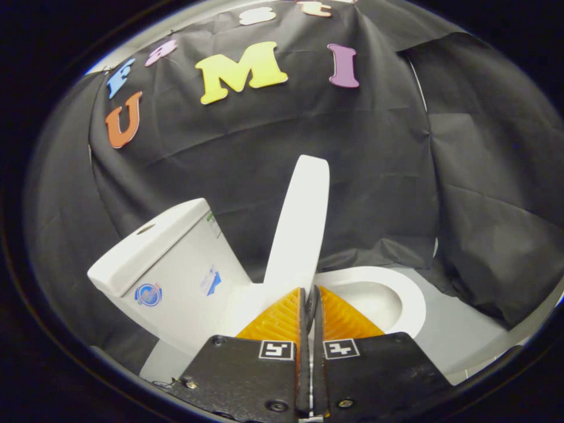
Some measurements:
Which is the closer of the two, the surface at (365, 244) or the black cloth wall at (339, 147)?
Should be the black cloth wall at (339, 147).

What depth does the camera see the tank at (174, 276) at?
Depth: 10.8 inches.

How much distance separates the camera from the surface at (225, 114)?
I'd say 28.2 inches.

